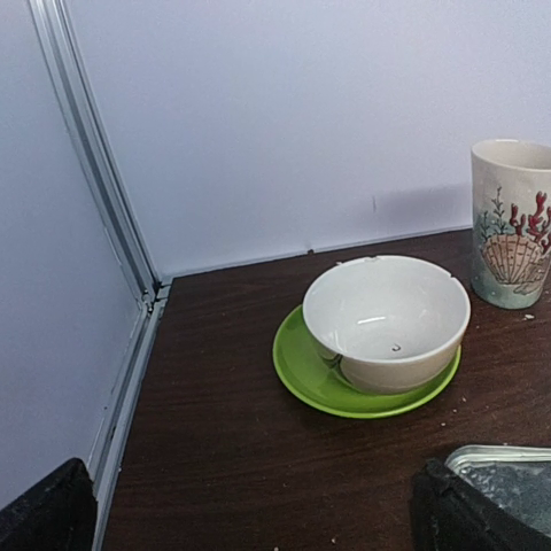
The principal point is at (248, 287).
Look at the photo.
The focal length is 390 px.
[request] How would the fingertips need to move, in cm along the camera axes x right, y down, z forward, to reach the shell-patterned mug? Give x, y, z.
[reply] [20.8, -13.2, 13.8]
